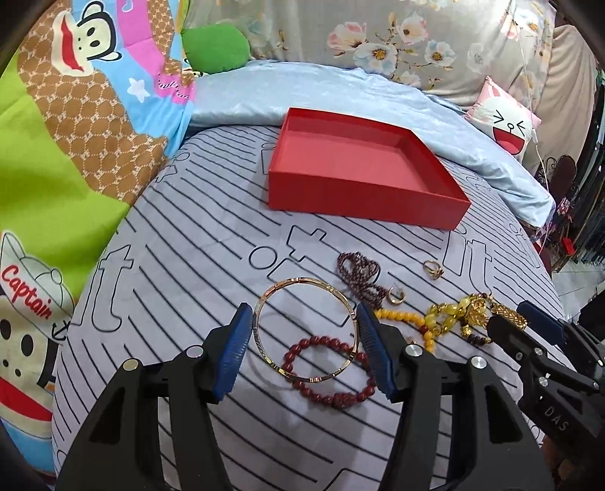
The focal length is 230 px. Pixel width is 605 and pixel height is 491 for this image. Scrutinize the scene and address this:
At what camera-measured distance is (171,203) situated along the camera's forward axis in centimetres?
24.1

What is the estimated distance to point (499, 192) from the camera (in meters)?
0.455

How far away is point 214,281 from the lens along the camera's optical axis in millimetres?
187

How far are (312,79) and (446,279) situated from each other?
764mm

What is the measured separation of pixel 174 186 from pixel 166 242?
9.6 cm

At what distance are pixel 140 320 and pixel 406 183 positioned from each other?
375 mm

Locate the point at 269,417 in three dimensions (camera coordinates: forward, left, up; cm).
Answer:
(12.4, 2.3, -11.5)

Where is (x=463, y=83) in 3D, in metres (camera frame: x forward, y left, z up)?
(0.783, -0.848, 0.863)

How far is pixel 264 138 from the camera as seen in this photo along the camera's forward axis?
374mm

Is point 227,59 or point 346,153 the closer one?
point 346,153

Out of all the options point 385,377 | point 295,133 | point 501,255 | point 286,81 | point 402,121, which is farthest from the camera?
point 286,81

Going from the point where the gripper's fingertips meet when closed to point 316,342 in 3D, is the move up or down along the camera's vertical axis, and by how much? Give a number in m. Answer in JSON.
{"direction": "down", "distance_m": 0.036}

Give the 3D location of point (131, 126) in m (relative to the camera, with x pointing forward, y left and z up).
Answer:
(0.277, 0.294, 0.205)

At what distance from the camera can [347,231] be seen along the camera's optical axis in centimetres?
24.2

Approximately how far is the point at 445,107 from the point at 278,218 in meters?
1.156

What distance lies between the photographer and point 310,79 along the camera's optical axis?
669 mm

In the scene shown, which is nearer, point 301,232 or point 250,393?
point 250,393

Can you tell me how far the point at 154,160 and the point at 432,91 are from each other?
1.307 metres

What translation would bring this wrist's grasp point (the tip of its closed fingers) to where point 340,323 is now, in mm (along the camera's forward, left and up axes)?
(46, -30, -26)

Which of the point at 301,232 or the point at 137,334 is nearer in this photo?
the point at 137,334

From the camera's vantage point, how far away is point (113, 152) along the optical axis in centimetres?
24.8

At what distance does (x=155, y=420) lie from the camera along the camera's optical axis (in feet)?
0.158

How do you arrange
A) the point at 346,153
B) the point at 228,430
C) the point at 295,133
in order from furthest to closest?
the point at 295,133
the point at 346,153
the point at 228,430

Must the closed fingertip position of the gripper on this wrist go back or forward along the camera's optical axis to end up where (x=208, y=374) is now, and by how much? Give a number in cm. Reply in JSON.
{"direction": "back", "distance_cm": 6.7}

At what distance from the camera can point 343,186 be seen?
0.727 feet

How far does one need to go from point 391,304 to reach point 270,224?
140 mm

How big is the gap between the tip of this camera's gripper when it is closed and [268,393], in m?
0.070
